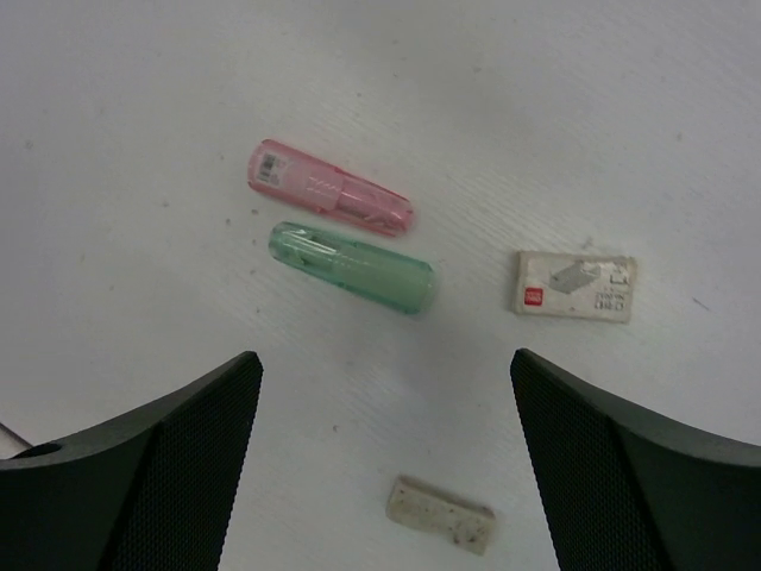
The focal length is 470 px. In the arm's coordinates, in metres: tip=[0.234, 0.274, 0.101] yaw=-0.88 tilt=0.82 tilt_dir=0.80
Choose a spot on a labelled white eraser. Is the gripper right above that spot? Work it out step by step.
Labelled white eraser: at (419, 506)
Where the gripper would land: (407, 315)
Gap right in the image ≈ 0.007 m
Gap up in the image ≈ -0.098 m
Image right, in the arm's axes = (cos(yaw), sin(yaw)) = (cos(-0.88), sin(-0.88)) = (0.637, -0.771)
Image up, in the arm's axes = (-sin(yaw), cos(yaw)) = (0.771, 0.637)
Move = gap right × image right + gap up × image up = 0.007 × (0.637, -0.771) + (-0.098) × (0.771, 0.637) = (-0.071, -0.068) m
Target = tip + move = (0.234, 0.274) + (-0.071, -0.068) = (0.163, 0.206) m
Distance to move = √((-0.071)² + (-0.068)²) = 0.098 m
Lined up (within 0.02 m)? 0.098 ≥ 0.02, so no
